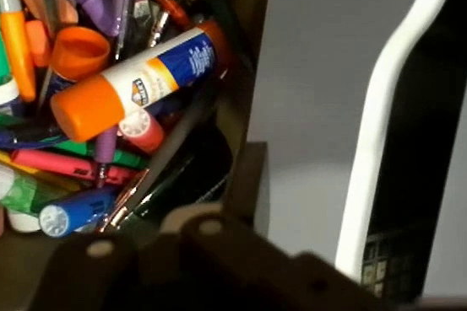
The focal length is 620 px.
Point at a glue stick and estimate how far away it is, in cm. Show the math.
Pixel: (143, 78)
Opposite edges: (58, 123), (224, 38)
Size in the image = √((224 − 58)² + (123 − 38)²) = 186 px
Real size ≈ 10.1 cm
Distance = focal length × real size ÷ size in the image = 620 × 10.1 ÷ 186 = 33.7 cm
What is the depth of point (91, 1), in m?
0.337
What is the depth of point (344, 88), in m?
0.269
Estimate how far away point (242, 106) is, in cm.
37.5
